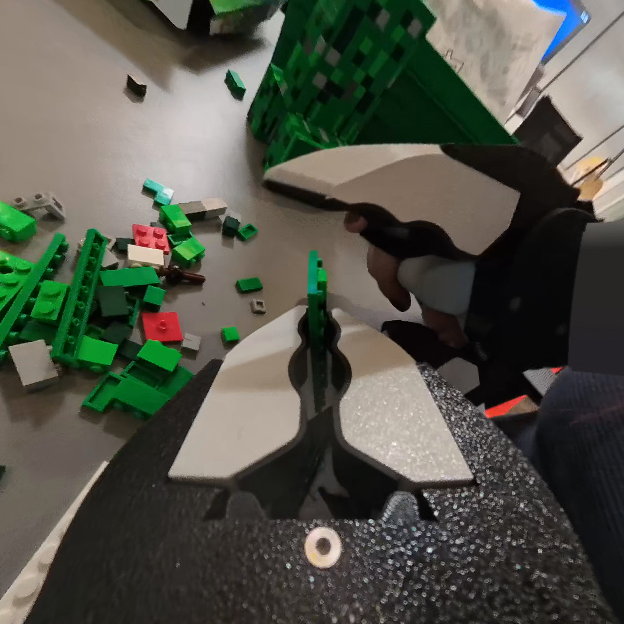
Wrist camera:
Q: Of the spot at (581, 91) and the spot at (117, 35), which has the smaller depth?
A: spot at (117, 35)
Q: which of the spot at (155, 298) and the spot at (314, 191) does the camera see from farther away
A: spot at (155, 298)
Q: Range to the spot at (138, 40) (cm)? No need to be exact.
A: 27
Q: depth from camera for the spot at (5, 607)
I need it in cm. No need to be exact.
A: 8
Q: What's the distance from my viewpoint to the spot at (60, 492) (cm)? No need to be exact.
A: 10
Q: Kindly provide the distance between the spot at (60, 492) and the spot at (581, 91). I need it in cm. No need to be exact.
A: 697
